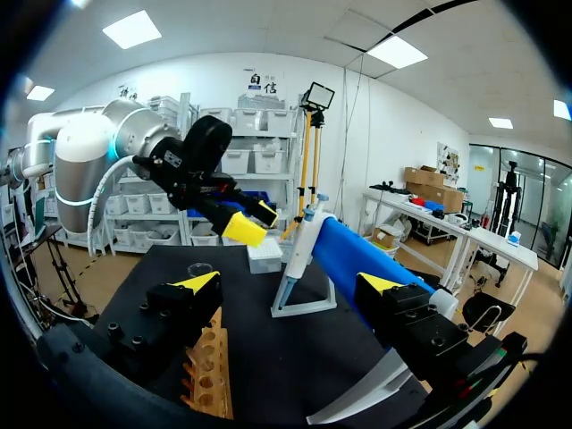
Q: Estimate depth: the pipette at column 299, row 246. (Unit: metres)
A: 0.29 metres
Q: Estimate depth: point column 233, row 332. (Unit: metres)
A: 0.34 metres
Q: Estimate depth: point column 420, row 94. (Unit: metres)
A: 2.34 metres
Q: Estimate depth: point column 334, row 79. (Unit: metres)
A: 2.20 metres
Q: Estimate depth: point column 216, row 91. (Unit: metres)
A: 1.91 metres
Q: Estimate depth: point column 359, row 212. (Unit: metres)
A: 2.84 metres
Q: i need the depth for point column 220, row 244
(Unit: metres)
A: 1.90 metres
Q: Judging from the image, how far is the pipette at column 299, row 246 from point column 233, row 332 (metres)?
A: 0.26 metres
